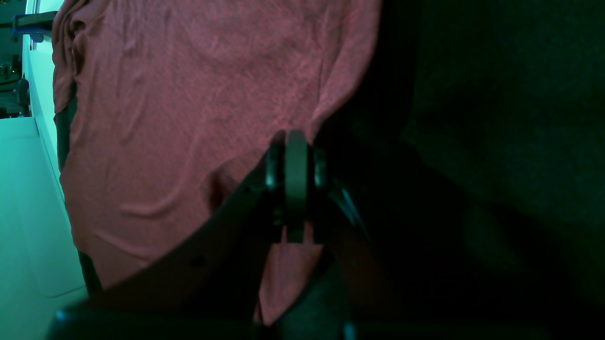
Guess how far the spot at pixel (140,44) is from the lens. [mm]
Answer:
About 250 mm from the camera.
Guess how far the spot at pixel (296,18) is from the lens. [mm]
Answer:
About 132 mm from the camera.
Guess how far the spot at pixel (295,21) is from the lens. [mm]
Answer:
About 133 mm from the camera.
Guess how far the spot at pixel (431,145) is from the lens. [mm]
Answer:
About 101 mm from the camera.
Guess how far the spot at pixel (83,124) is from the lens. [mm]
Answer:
About 368 mm from the camera.
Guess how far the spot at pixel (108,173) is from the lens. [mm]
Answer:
About 348 mm from the camera.
